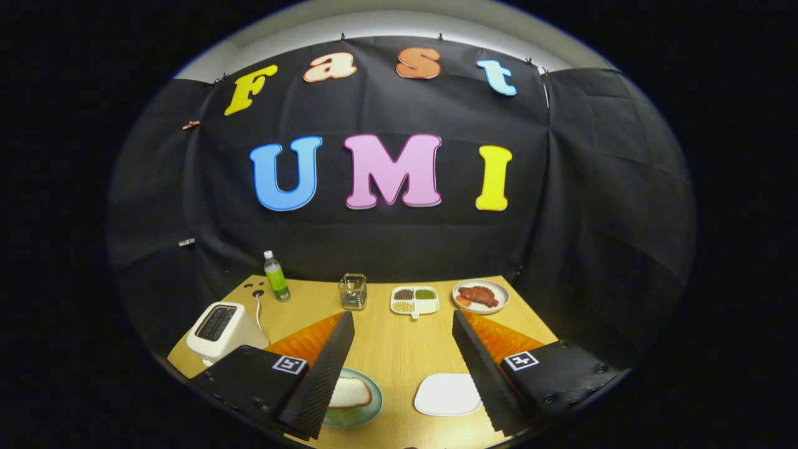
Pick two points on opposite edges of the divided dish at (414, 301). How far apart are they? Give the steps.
Real size ≈ 16.5 cm
Edge pixels: (389, 302), (439, 302)
Size in pixels = 439 - 389 = 50 px
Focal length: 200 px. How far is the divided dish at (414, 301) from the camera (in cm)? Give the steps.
Distance = focal length · real size / size in pixels = 200 · 16.5 / 50 = 66.0 cm
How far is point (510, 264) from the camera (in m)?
0.92
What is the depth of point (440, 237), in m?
0.83
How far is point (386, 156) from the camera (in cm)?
71.2
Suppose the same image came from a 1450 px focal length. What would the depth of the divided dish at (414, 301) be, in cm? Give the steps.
Distance = focal length · real size / size in pixels = 1450 · 16.5 / 50 = 478.5 cm
